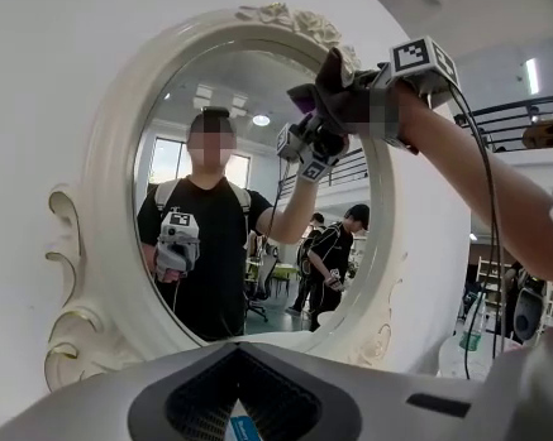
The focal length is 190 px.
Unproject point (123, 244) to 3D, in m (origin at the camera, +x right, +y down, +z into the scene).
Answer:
(-0.147, 0.019, 0.147)

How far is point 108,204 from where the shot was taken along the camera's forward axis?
14.2 cm

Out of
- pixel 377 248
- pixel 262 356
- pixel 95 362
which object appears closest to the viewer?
pixel 262 356

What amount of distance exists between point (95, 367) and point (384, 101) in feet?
1.688

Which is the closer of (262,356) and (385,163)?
(262,356)

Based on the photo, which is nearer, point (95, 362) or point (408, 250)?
point (95, 362)

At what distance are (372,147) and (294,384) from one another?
18.72 inches

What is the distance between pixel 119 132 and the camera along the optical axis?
5.93 inches

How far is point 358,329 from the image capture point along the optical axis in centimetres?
32.6

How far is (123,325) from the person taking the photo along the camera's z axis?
137 millimetres

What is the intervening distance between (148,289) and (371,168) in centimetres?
48.5

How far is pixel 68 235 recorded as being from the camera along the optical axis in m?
0.121

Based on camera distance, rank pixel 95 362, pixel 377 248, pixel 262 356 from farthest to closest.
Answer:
pixel 377 248 > pixel 95 362 > pixel 262 356

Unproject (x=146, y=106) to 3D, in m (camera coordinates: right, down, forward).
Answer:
(-0.138, -0.136, 0.173)

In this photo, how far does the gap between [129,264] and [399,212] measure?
47.9cm

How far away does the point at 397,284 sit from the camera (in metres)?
0.400

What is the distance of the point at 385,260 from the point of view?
37.0 cm

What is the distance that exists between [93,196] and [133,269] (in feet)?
0.279

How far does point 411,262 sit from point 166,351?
533 mm

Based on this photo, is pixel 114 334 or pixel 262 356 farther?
pixel 114 334

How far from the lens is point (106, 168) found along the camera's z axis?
5.62 inches

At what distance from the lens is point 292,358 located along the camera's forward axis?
78 mm

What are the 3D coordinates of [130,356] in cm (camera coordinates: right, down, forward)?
(-15.9, 15.1, 13.9)
